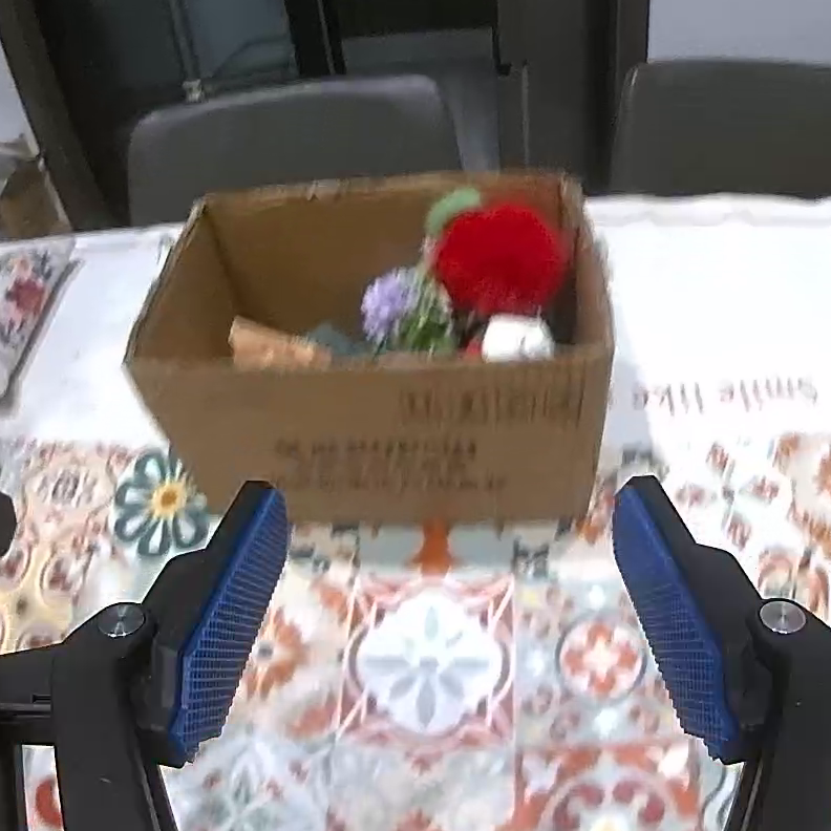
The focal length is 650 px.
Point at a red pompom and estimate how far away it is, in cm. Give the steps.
Pixel: (497, 259)
Endpoints: (430, 261), (565, 258)
Size in the image = sqrt((565 - 430)**2 + (261 - 258)**2) = 135 px
Real size ~ 7.4 cm
Depth = focal length * real size / size in the image = 650 * 7.4 / 135 = 35.6 cm
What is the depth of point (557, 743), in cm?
27.3
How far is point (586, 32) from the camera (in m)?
1.488
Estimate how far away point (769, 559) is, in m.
0.333
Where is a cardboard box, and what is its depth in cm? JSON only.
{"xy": [404, 440], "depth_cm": 30.8}
